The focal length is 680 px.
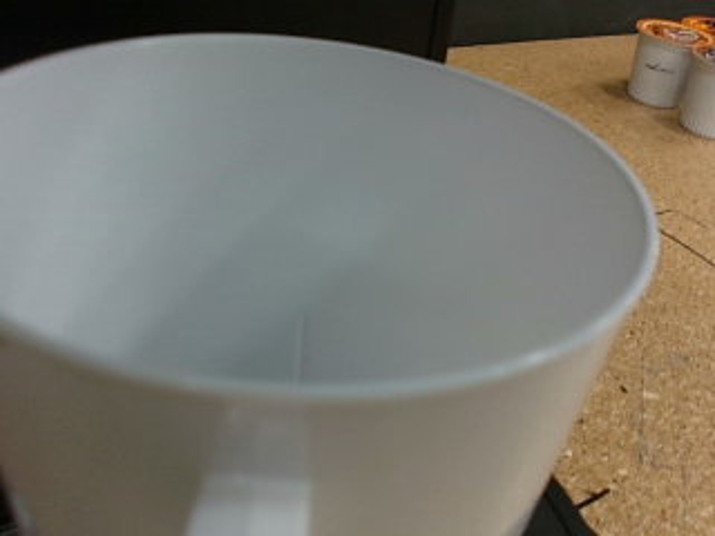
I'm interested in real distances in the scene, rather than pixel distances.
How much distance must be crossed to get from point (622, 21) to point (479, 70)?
0.197 metres

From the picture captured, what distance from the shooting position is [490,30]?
508 mm

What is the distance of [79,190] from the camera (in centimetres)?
8.4

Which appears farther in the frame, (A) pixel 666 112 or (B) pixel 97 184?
(A) pixel 666 112

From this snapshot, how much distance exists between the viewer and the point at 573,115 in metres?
0.413

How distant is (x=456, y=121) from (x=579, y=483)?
12.8 centimetres

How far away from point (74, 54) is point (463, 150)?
50mm

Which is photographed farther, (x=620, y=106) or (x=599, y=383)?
(x=620, y=106)

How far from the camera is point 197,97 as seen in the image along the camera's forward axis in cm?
9.1

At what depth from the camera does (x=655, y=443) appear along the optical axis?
0.200 metres

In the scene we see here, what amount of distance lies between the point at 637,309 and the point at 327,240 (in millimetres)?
186

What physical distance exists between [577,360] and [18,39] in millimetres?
89

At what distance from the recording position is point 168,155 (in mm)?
92

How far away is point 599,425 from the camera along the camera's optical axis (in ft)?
0.668

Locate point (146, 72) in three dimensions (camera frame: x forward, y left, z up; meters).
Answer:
(0.086, 0.028, 0.024)

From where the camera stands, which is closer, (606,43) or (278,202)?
(278,202)

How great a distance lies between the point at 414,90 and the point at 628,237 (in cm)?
3.7

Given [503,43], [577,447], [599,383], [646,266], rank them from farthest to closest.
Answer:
[503,43] > [599,383] > [577,447] > [646,266]

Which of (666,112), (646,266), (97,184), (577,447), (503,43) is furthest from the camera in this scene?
(503,43)

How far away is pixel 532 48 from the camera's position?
0.520m

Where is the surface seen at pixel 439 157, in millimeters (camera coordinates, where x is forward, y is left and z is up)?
(96, -10, 16)

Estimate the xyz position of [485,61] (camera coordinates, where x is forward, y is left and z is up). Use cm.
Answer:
(47.9, -8.2, 14.4)

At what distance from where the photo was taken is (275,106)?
0.096 meters
